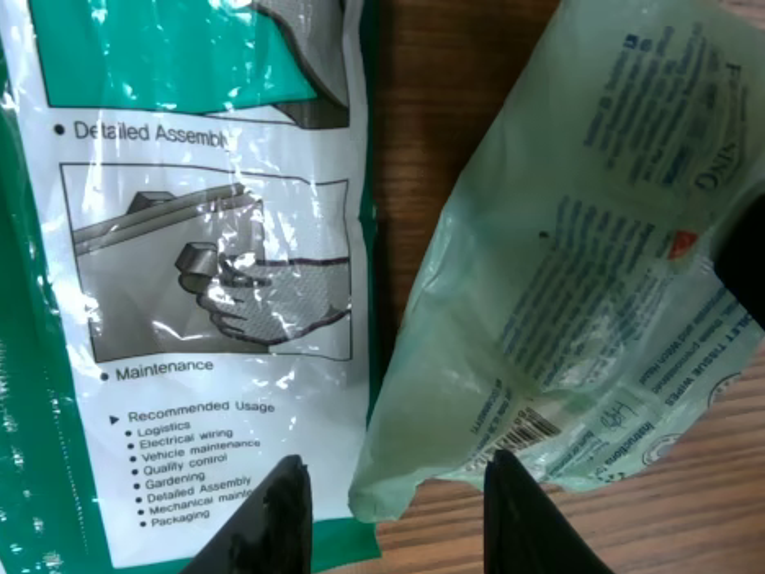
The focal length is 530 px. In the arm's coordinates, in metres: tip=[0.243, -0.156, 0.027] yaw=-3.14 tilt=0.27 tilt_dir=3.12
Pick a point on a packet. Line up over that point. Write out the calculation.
Packet: pixel (579, 337)
Where the gripper would land: (378, 435)
Offset right in the image ≈ 0.035 m
Offset up in the image ≈ 0.023 m
Image right, in the arm's axes = (cos(yaw), sin(yaw)) = (cos(-3.14), sin(-3.14)) = (-1.000, -0.002)
Image up, in the arm's axes = (-sin(yaw), cos(yaw)) = (0.002, -1.000)
Move = offset right * image right + offset up * image up = 0.035 * (-1.000, -0.002) + 0.023 * (0.002, -1.000) = (-0.035, -0.023) m
New position = tip + move = (0.243, -0.156) + (-0.035, -0.023) = (0.208, -0.179) m
Distance to move = sqrt((-0.035)^2 + (-0.023)^2) = 0.042 m
Lined up already (within 0.02 m)? 0.042 >= 0.02, so no
